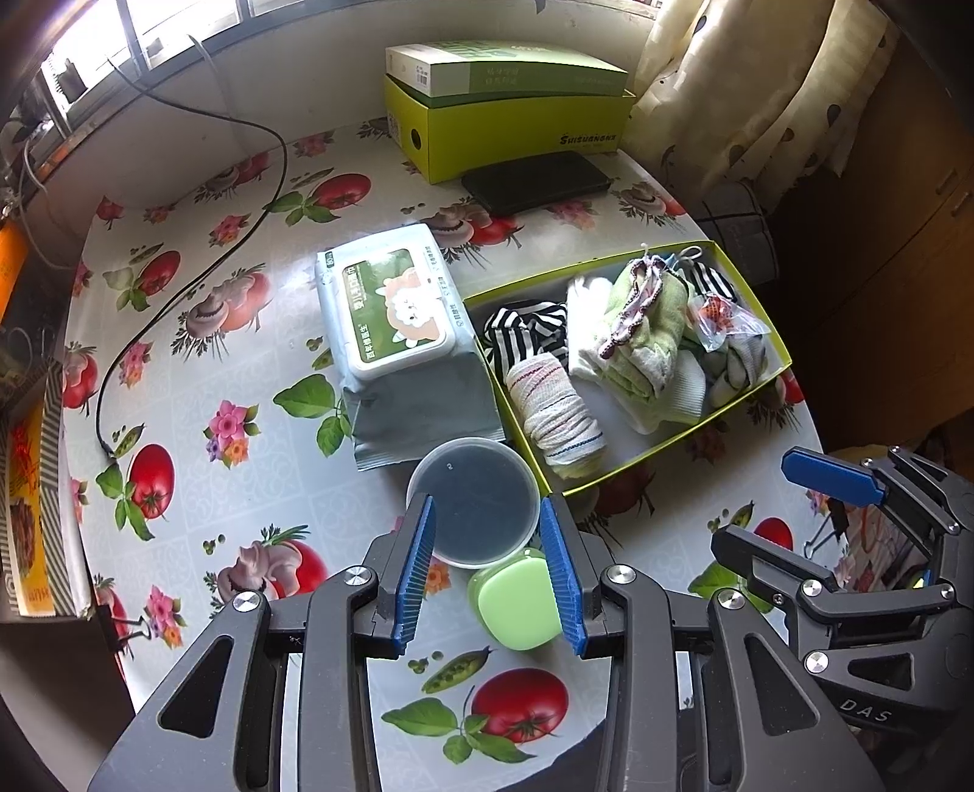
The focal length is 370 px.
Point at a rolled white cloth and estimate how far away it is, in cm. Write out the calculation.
Pixel: (557, 421)
Edges: (520, 362), (591, 476)
Size in pixels = √((591 - 520)² + (476 - 362)²) = 134 px
True size ≈ 8.5 cm
Depth = focal length · true size / size in pixels = 370 · 8.5 / 134 = 23.5 cm
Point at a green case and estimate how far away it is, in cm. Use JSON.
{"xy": [518, 601], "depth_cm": 17.4}
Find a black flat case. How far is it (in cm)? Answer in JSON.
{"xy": [536, 180], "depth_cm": 34.9}
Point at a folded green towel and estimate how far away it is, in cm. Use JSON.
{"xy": [651, 321], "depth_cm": 21.7}
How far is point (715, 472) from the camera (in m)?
0.265
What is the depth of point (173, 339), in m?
0.271
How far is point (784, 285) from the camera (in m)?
0.686
